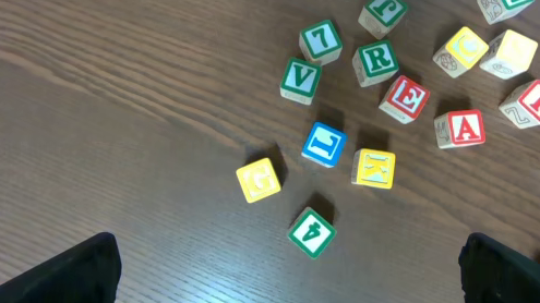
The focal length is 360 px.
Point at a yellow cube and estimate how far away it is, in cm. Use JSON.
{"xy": [256, 176], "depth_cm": 29.8}
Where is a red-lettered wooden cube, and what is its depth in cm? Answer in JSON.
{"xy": [407, 96], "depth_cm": 30.7}
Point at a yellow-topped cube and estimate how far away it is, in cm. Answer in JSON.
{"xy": [460, 53], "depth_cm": 31.3}
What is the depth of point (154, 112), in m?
0.337
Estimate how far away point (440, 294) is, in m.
0.311
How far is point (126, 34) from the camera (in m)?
0.350
